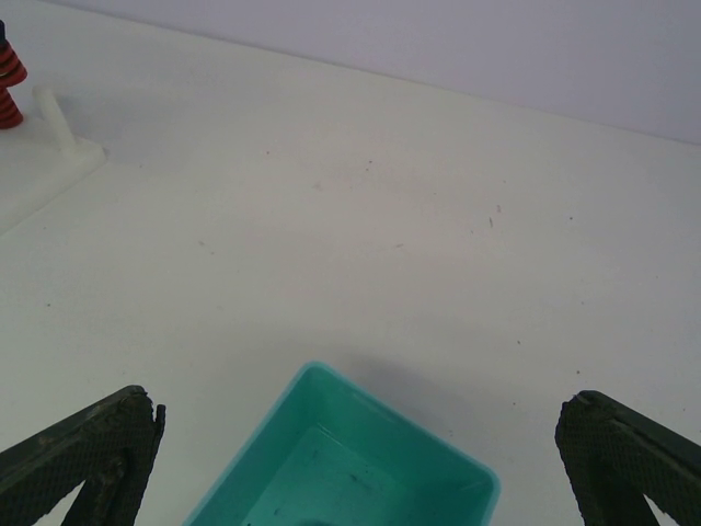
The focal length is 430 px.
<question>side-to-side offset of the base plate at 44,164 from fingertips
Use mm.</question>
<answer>The lateral shift required before the jaws line up with the base plate at 44,164 is 279 mm to the left.</answer>
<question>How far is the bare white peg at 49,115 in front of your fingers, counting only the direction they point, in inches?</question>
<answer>The forward offset of the bare white peg at 49,115 from the gripper's fingertips along the gripper's axis is 13.5 in.</answer>
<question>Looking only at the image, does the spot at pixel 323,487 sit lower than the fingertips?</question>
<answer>Yes.</answer>
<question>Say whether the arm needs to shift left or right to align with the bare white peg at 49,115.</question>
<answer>To reach the bare white peg at 49,115, the hand has to go left.</answer>
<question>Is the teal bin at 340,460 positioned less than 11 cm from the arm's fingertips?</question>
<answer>No</answer>
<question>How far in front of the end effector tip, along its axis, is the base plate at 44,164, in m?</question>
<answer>Measured along the approach axis, the fingertips are short of the base plate at 44,164 by 0.312 m.</answer>
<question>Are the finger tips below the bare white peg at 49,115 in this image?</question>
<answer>Yes.</answer>
